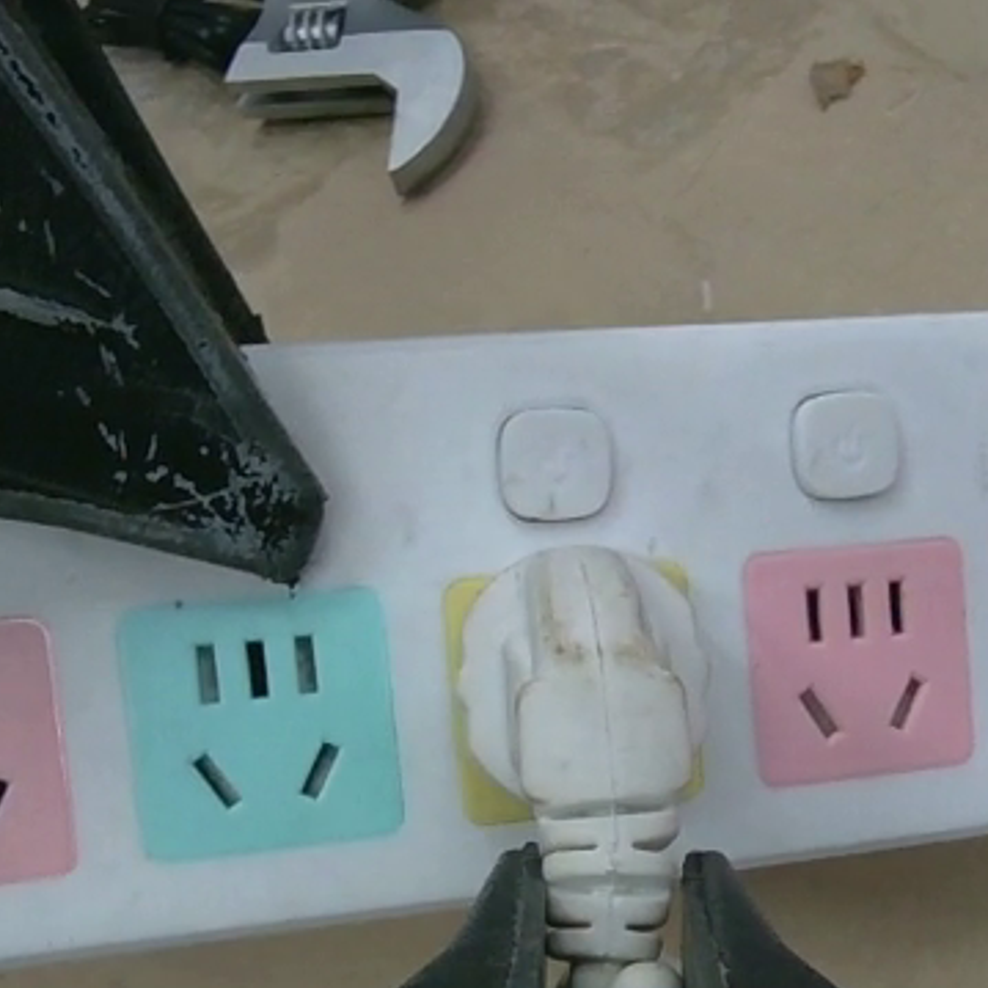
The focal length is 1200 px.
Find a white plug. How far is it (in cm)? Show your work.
Location: (579, 681)
Edge pixels: (582, 549), (582, 959)
Size in the image = 959 - 549 = 410 px
Physical size ~ 4.9 cm
Depth = focal length * physical size / size in the image = 1200 * 4.9 / 410 = 14.3 cm
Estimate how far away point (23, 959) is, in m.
0.147
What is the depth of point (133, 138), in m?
0.162
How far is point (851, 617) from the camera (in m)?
0.168
